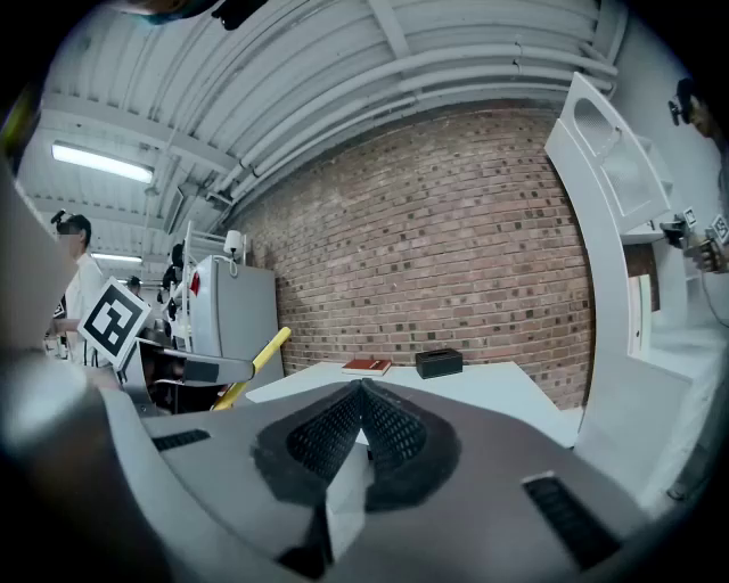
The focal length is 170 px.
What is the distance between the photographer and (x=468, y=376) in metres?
0.647

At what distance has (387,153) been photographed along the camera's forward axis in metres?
1.020

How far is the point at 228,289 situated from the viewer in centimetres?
94.2

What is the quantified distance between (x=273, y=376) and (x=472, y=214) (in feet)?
5.625

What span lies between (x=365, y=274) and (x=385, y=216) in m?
0.387

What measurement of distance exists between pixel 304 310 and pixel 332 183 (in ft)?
3.297

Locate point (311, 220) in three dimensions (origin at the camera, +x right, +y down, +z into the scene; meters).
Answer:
(-0.426, -0.566, 1.265)

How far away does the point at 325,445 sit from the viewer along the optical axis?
0.065m

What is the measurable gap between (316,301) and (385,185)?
3.053 feet

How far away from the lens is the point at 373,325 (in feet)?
3.352

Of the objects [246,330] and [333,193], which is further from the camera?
[333,193]

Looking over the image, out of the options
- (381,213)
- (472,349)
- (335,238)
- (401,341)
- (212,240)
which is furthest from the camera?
(212,240)

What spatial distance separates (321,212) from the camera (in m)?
1.226

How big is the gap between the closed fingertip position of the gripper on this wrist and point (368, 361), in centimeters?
94.2

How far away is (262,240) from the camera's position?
1532 millimetres

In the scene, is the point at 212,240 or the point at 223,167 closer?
the point at 223,167

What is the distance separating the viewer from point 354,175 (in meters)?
1.120

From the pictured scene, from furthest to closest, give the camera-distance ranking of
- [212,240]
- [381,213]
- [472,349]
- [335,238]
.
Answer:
[212,240], [335,238], [381,213], [472,349]

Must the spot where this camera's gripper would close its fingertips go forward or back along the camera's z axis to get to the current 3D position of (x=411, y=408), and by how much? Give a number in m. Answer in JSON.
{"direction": "back", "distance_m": 0.038}

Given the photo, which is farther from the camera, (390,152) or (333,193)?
(333,193)

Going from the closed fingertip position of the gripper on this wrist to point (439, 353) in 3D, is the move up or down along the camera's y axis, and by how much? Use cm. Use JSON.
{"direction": "down", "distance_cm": 24.8}

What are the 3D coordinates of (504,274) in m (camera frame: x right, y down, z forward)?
(0.704, -0.087, 0.735)

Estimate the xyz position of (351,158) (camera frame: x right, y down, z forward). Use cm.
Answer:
(-11.0, -103.9, 114.1)

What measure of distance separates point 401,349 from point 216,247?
2.128m

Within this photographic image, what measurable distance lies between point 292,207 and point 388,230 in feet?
3.131

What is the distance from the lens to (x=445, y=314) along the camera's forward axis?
85.5 centimetres

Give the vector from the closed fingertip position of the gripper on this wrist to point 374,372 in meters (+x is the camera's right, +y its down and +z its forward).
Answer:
(0.051, 0.363, 0.726)
